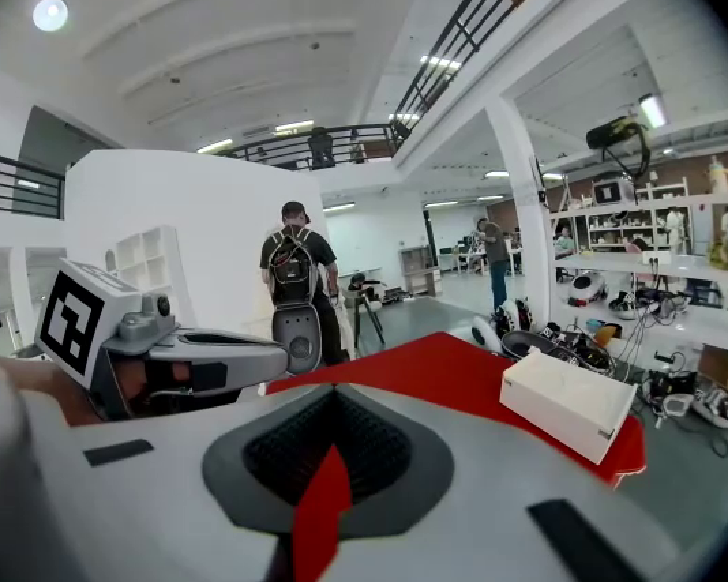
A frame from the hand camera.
### Estimate depth: the point at (487, 297). Give it in m. A rough figure will do.
3.9 metres from the camera.

### Please report the distance between the lens and the point at (226, 196). Give it in m. A rough figure will do.
1.8 metres, roughly.

### depth of the point at (199, 145)
Give it in m. A rough figure will do.
The point at (199, 145) sits about 4.7 metres away.

### Depth of the point at (352, 111) from the viewer, in m? A rough figure will do.
The camera is 5.0 metres from the point at (352, 111).

### Distance between the point at (348, 173) and the point at (352, 111) please
Give it in m. A rough figure will do.
About 3.7 metres, straight-line.

### Of the point at (205, 331) and the point at (198, 213), is the latter farther from the camera? True or false?
true

